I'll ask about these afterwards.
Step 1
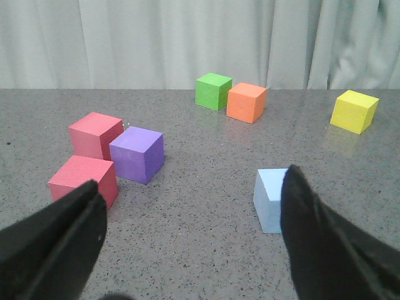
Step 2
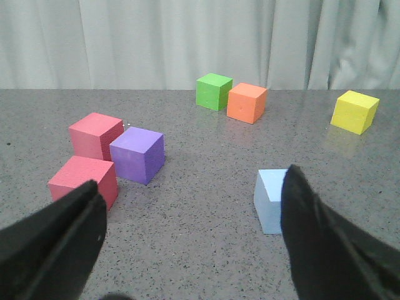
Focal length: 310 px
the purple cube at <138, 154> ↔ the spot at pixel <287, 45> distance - 477 mm
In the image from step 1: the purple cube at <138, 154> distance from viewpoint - 444 mm
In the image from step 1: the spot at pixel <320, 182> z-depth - 486 mm
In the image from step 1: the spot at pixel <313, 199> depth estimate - 90 mm
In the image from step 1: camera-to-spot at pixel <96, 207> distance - 97 mm
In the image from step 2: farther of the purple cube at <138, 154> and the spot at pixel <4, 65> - the spot at pixel <4, 65>
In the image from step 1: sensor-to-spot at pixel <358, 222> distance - 416 mm
